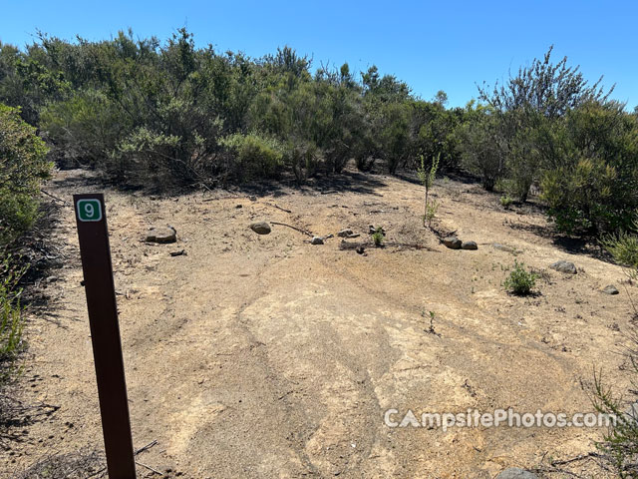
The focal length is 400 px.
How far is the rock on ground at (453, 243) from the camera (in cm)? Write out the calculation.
Endpoints: (441, 241), (462, 244)
Real size ≈ 40.4 cm
Size in the image = sqrt((462 - 441)^2 + (244 - 241)^2) = 21 px
Distance from the camera = focal length * real size / size in the image = 400 * 40.4 / 21 = 769.5 cm
